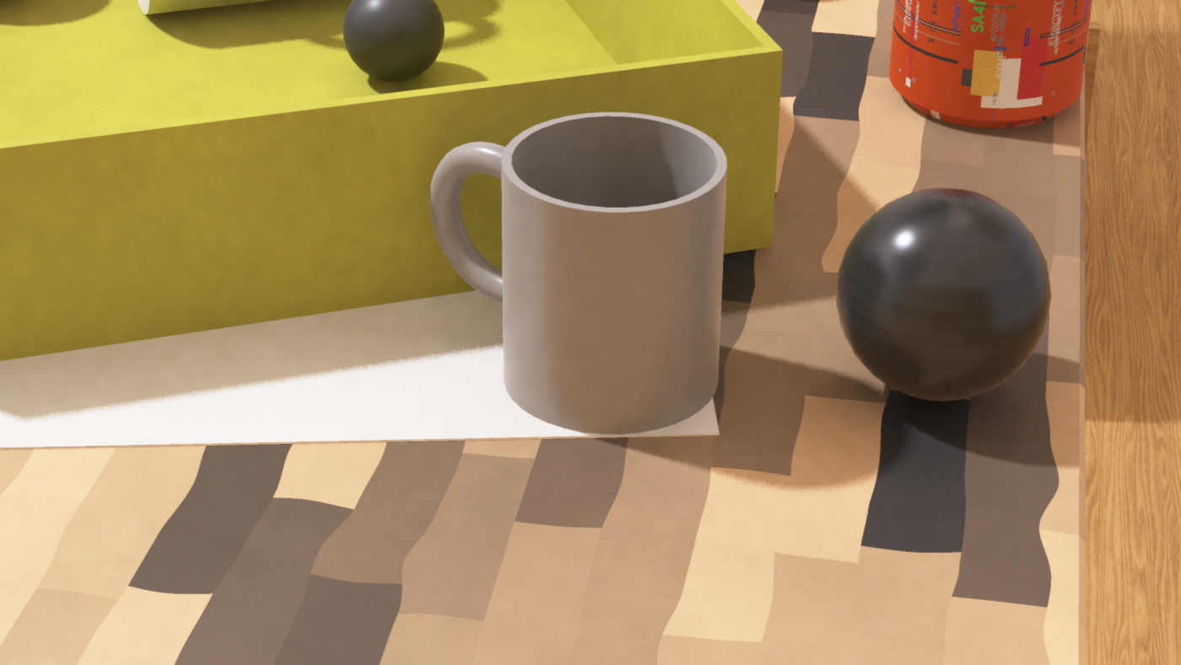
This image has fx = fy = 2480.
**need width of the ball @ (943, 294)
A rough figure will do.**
65 millimetres

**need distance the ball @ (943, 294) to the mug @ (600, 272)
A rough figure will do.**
104 millimetres

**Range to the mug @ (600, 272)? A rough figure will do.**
739 millimetres

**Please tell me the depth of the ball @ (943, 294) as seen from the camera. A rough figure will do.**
746 millimetres

